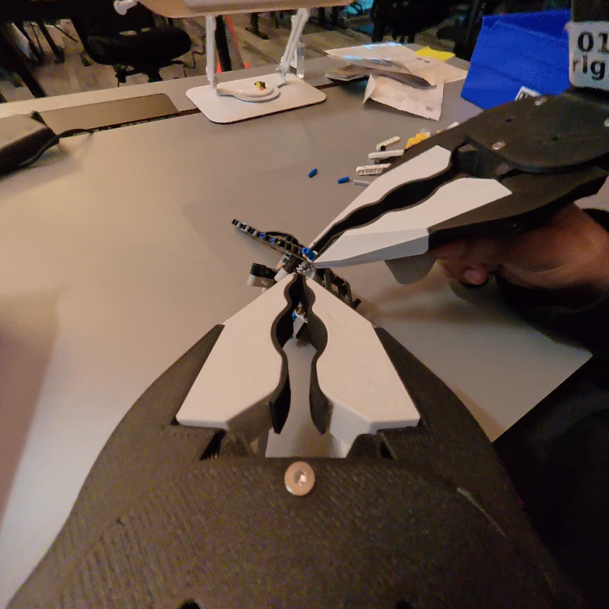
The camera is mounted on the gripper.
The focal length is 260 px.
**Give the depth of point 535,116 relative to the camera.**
~138mm

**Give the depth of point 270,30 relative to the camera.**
~3466mm

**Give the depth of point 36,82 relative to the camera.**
~1303mm

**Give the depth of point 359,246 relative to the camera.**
~142mm

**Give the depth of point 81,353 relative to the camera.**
~194mm

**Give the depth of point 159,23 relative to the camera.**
~1626mm

